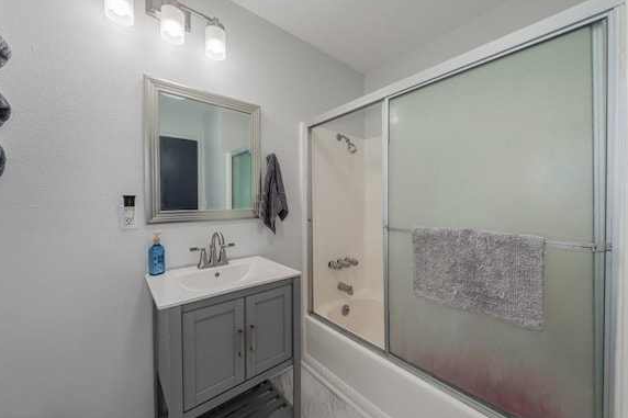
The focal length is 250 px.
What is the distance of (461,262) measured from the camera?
113 centimetres

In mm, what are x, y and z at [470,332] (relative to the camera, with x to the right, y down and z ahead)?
(695, 552, 1137)

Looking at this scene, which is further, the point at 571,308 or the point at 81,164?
the point at 81,164

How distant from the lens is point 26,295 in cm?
99

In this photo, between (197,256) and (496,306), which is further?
(197,256)

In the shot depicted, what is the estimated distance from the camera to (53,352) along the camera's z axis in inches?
40.7

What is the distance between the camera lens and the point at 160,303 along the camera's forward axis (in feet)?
3.04

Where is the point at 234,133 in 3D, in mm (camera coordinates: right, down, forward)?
(-492, -466, 1533)

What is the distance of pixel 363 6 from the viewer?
1.57 m

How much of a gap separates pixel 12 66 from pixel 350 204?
204 centimetres

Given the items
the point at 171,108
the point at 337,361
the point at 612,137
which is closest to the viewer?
the point at 612,137

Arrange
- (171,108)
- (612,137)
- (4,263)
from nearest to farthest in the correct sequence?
(612,137) → (4,263) → (171,108)

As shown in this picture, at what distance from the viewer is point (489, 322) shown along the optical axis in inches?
42.5

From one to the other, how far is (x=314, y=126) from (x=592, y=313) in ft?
5.46

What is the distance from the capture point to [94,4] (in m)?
1.10

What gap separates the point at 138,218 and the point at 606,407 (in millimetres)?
1921

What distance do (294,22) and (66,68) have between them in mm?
1320

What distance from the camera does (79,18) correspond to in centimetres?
107

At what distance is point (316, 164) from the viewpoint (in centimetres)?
195

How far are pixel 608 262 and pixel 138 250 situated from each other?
182 cm

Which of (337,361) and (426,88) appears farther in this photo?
(337,361)

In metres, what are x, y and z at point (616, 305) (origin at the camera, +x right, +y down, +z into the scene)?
(0.94, 0.30, 0.80)

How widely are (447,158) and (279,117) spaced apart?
111 centimetres
